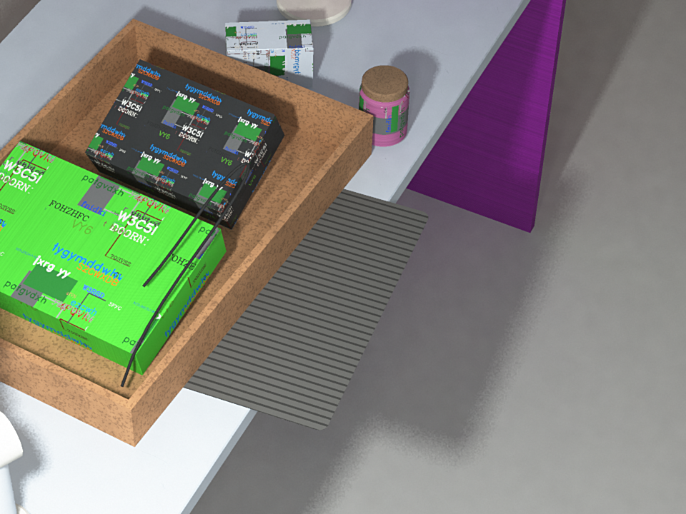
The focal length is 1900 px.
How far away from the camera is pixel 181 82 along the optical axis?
2.603 metres

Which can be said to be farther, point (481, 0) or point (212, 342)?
point (481, 0)

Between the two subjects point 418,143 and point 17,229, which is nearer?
point 17,229

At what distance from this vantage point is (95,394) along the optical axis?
7.534 feet

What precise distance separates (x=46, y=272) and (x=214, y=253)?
0.713 ft

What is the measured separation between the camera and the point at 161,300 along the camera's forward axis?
7.776 ft

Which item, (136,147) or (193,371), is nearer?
(193,371)

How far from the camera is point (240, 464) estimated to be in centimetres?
316.6

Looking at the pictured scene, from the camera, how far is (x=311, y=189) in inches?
99.78

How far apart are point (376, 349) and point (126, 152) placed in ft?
2.932

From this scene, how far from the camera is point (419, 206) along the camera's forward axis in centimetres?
358.0

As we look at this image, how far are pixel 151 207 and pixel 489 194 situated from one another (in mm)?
1169

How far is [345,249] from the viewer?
100.94 inches

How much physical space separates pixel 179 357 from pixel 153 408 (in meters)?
0.070

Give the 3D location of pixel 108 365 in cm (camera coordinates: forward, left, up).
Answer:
(241.4, 29.9, -13.9)

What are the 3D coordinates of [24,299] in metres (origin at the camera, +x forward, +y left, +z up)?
(2.416, 0.405, -0.054)

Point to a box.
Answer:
(96,257)

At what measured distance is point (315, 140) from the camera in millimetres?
2701
